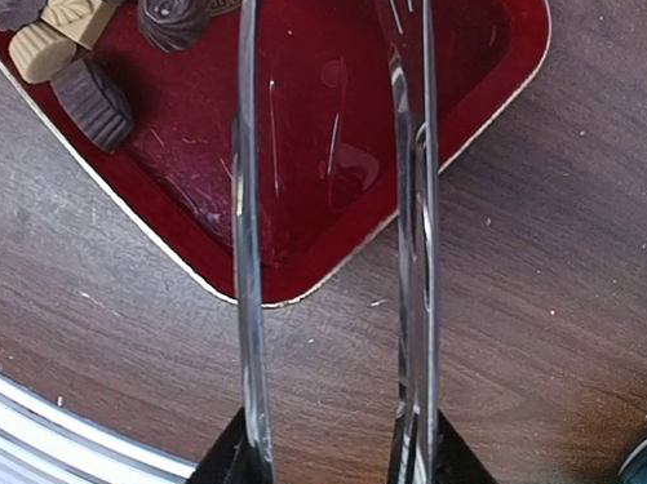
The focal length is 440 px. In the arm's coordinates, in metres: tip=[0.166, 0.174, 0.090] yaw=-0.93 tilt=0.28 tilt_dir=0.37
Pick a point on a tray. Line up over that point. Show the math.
Tray: at (327, 125)
Going straight down, the gripper lands at: (321, 295)
Offset right in the image ≈ 0.004 m
Offset up in the image ≈ 0.068 m
Image right, in the arm's axes = (cos(yaw), sin(yaw)) = (cos(-0.93), sin(-0.93)) = (0.598, -0.802)
Image up, in the arm's axes = (-sin(yaw), cos(yaw)) = (0.802, 0.598)
Move = offset right * image right + offset up * image up = 0.004 * (0.598, -0.802) + 0.068 * (0.802, 0.598) = (0.057, 0.037) m
New position = tip + move = (0.166, 0.174) + (0.057, 0.037) = (0.223, 0.211) m
Distance to move = sqrt(0.057^2 + 0.037^2) = 0.068 m
Lined up to begin with (within 0.02 m)? 0.068 >= 0.02, so no
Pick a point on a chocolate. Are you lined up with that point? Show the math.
Chocolate: at (91, 100)
Going straight down, the gripper lands at: (321, 295)
Offset right in the image ≈ -0.077 m
Offset up in the image ≈ 0.080 m
Image right, in the arm's axes = (cos(yaw), sin(yaw)) = (cos(-0.93), sin(-0.93)) = (0.598, -0.802)
Image up, in the arm's axes = (-sin(yaw), cos(yaw)) = (0.802, 0.598)
Move = offset right * image right + offset up * image up = -0.077 * (0.598, -0.802) + 0.080 * (0.802, 0.598) = (0.018, 0.110) m
New position = tip + move = (0.166, 0.174) + (0.018, 0.110) = (0.184, 0.284) m
Distance to move = sqrt(0.018^2 + 0.110^2) = 0.111 m
Lined up (within 0.02 m)? 0.111 >= 0.02, so no
